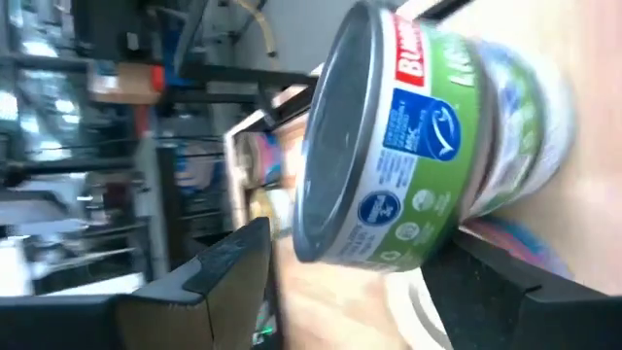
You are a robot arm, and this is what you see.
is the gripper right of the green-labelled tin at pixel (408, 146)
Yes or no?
no
